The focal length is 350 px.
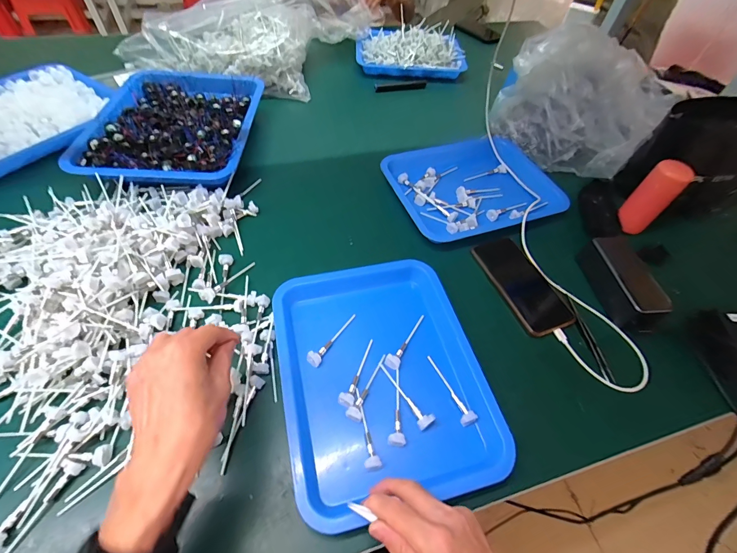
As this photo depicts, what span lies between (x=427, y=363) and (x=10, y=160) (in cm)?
75.2

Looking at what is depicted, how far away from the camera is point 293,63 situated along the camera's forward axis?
2.653ft

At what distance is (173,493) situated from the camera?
0.228 meters

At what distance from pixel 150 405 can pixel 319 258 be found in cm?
34.0

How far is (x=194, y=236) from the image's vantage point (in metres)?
0.502

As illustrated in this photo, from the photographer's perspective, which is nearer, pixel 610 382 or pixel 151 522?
pixel 151 522

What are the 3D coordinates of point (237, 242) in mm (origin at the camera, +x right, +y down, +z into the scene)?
(-201, -52, 536)

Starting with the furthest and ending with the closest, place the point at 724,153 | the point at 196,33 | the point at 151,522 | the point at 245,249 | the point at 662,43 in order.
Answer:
the point at 662,43, the point at 196,33, the point at 724,153, the point at 245,249, the point at 151,522

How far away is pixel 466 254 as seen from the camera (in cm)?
55.0

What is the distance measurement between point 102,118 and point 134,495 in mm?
655

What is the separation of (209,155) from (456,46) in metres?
0.760

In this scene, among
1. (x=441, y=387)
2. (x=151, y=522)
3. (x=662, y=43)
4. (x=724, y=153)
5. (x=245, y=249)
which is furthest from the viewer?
(x=662, y=43)

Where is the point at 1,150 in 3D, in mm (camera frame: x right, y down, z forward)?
(-651, -224, 621)

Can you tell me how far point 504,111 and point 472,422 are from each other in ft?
2.169

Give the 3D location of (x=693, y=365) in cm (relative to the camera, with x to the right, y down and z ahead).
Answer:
(43.1, 11.8, 46.4)

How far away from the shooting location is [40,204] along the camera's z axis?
575 mm

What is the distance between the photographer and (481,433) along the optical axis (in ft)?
1.265

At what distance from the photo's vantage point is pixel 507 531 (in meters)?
0.966

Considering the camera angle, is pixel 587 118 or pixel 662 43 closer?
pixel 587 118

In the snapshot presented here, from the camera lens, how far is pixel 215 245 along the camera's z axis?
53.2 centimetres

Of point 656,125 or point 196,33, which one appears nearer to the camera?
point 656,125

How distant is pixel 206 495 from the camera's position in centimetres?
34.9

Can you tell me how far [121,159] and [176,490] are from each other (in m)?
0.531
